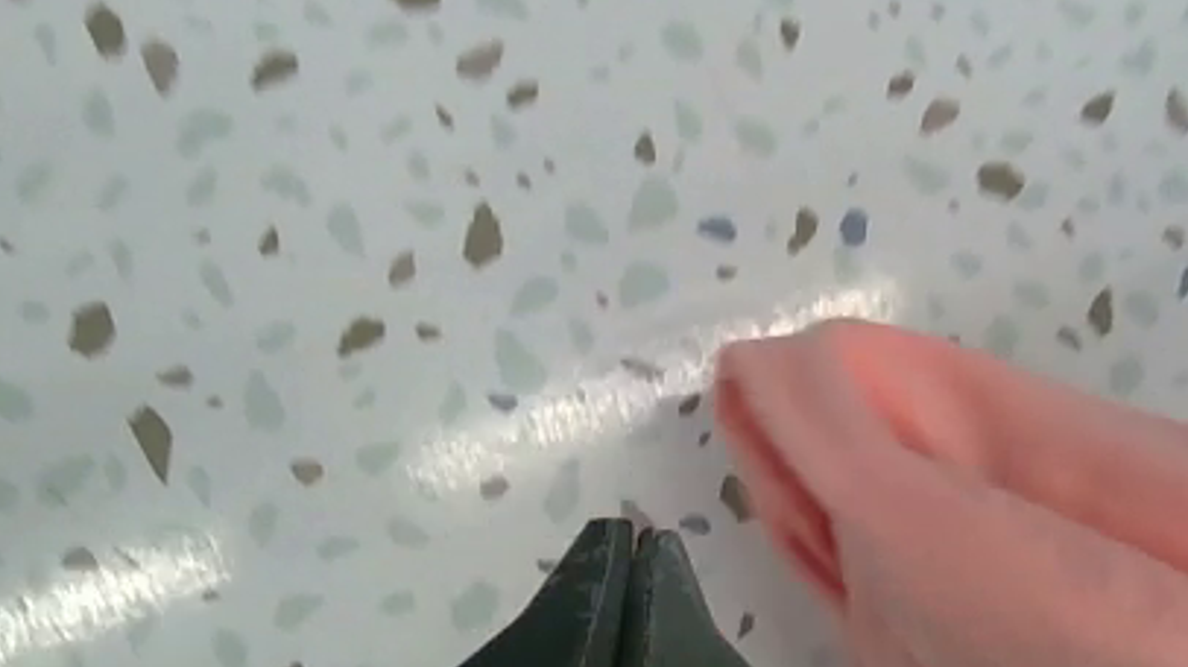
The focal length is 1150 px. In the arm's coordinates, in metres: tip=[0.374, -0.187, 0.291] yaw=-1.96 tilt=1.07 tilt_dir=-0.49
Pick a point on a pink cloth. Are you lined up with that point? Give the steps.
Pink cloth: pixel (1098, 595)
Going straight down, the gripper lands at: (523, 591)
Offset right in the picture: about 0.134 m
Offset up in the picture: about -0.003 m
Picture right, in the arm's axes = (cos(yaw), sin(yaw)) = (cos(-1.96), sin(-1.96)) = (-0.379, -0.925)
Picture up, in the arm's axes = (-sin(yaw), cos(yaw)) = (0.925, -0.379)
Move = offset right * picture right + offset up * picture up = 0.134 * (-0.379, -0.925) + (-0.003) * (0.925, -0.379) = (-0.054, -0.123) m
Goal = tip + move = (0.374, -0.187) + (-0.054, -0.123) = (0.320, -0.310) m
Distance to move = sqrt((-0.054)^2 + (-0.123)^2) = 0.134 m
Lined up (within 0.02 m)? 0.134 >= 0.02, so no
